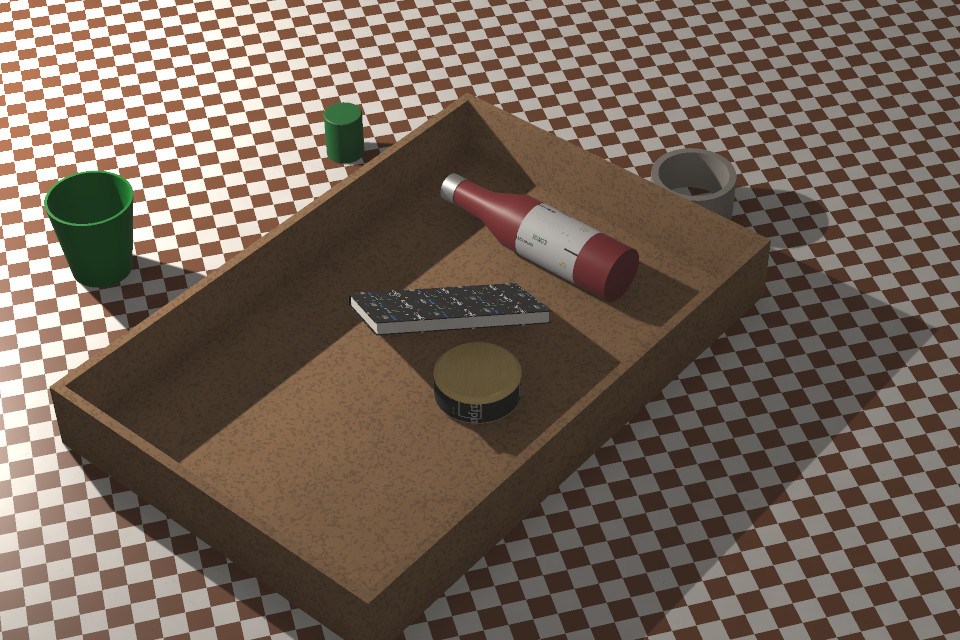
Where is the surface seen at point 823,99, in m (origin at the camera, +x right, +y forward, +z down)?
(0.402, 2.160, -0.258)

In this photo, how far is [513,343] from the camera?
1854 millimetres

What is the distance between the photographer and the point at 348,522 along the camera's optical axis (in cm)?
168.1

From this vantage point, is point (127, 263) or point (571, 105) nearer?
point (127, 263)

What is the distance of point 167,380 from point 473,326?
30.9 centimetres

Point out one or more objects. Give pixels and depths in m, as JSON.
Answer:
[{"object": "book", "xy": [448, 309], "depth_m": 1.796}, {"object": "can", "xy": [477, 382], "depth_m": 1.764}]

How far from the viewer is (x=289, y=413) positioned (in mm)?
1784

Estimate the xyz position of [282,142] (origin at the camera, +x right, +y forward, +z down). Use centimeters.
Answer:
(-22.5, 210.8, -20.2)

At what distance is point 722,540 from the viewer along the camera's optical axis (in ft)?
5.46

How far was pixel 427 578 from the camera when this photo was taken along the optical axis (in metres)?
1.59

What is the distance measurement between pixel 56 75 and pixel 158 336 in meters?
0.56

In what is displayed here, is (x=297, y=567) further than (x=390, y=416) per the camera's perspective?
No

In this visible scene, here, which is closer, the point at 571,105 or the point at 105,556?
the point at 105,556

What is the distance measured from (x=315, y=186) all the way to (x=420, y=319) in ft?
1.14

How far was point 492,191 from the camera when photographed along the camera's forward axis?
2.03 meters

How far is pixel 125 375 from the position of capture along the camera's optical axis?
1776 millimetres

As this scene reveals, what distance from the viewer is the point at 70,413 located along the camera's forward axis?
1.71 m

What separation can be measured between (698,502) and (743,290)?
26.2 centimetres
